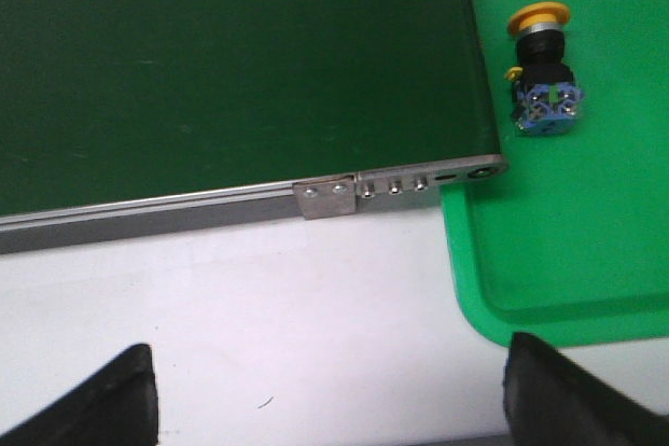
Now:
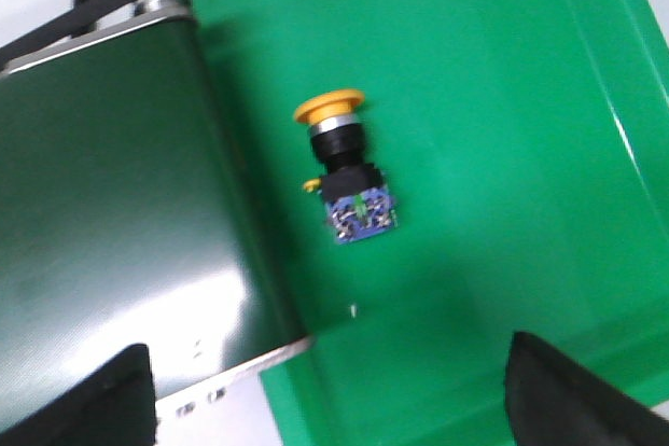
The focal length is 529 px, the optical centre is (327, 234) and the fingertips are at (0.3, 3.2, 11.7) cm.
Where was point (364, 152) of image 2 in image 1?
[562, 59]
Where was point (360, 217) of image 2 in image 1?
[552, 103]
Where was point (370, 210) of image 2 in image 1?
[560, 100]
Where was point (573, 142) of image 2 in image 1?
out of view
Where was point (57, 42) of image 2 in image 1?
out of view
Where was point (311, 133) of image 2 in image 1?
[521, 36]
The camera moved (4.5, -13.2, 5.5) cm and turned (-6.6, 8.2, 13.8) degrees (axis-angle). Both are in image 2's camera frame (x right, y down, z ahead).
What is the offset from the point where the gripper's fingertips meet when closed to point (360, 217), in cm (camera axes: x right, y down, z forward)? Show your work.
In image 1: (552, 103)
Lens distortion: small
Corrected for the turn = (552, 103) rotated by (6.6, -8.2, -13.8) degrees = (431, 3)
Shift in y = 3 - 217 = -214 px
Pixels from centre = 3 - 234 = -231 px
Depth = (focal length * move down - pixels from centre * move ahead) / shift = (529 * (-13.2) - (-231) * 5.5) / (-214) = (-6982.8 - (-1270.5)) / (-214) = -5712.3 / (-214) = 26.7 cm
Right of the camera = (x - centre x) * depth / focal length = (360 - 327) * 26.7 / 529 = 1.7 cm
Down from the camera = (y - centre y) * depth / focal length = (217 - 234) * 26.7 / 529 = -0.9 cm
From the fingertips = (right, down, depth) - fingertips = (1.7, -0.9, 26.7) - (0.3, 3.2, 11.7) = (1.4, -4.1, 15.0) cm
Would closing now pinch that exact spot? no
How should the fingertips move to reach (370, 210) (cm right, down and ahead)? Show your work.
In image 1: (560, 100)
Lens distortion: small
Corrected for the turn = (560, 100) rotated by (6.6, -8.2, -13.8) degrees = (438, -2)
Shift in y = -2 - 210 = -212 px
Pixels from centre = -2 - 234 = -236 px
Depth = (focal length * move down - pixels from centre * move ahead) / shift = (529 * (-13.2) - (-236) * 5.5) / (-212) = (-6982.8 - (-1298)) / (-212) = -5684.8 / (-212) = 26.8 cm
Right of the camera = (x - centre x) * depth / focal length = (370 - 327) * 26.8 / 529 = 2.2 cm
Down from the camera = (y - centre y) * depth / focal length = (210 - 234) * 26.8 / 529 = -1.2 cm
From the fingertips = (right, down, depth) - fingertips = (2.2, -1.2, 26.8) - (0.3, 3.2, 11.7) = (1.9, -4.4, 15.1) cm
Would closing now pinch that exact spot? no
